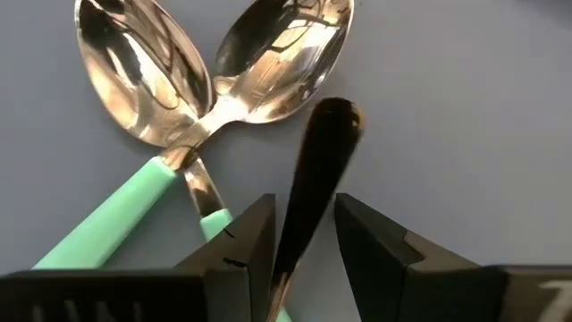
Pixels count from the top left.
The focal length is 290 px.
Pulling a string tight with the pale teal handle at (84, 249) as the anchor and the thin dark-handled spoon at (334, 130) as the far end, which way does it stretch in the image, right or left?
A: right
B: left
A
If you ran np.flipud on the photo, which side would the pale teal handle at (84, 249) appear on, left or right?
A: right
B: left
B
If a scanner read this picture from top to bottom, which of the pale teal handle at (84, 249) or the thin dark-handled spoon at (334, 130) would get scanned last?
A: the thin dark-handled spoon
B: the pale teal handle
B
Viewing this photo on a small screen that starts at the top and scrolls down, which of the thin dark-handled spoon at (334, 130) or the pale teal handle at (84, 249) comes into view first?
A: the thin dark-handled spoon
B: the pale teal handle
A
